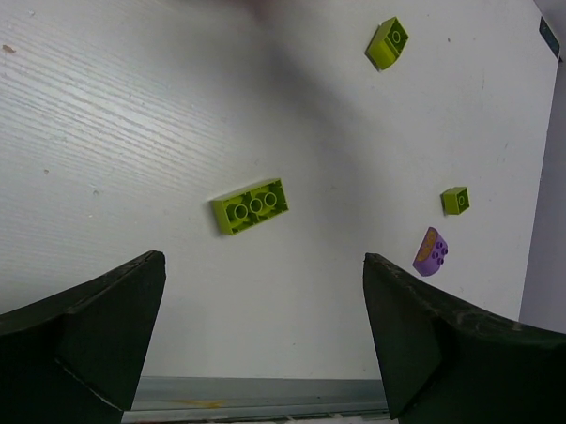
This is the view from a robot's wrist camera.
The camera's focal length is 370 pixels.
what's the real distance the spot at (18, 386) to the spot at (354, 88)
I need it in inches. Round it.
approx 16 in
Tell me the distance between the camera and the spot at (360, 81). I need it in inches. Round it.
17 in from the camera.
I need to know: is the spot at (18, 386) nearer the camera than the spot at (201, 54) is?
yep
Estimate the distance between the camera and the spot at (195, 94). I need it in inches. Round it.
It's 12 in away.
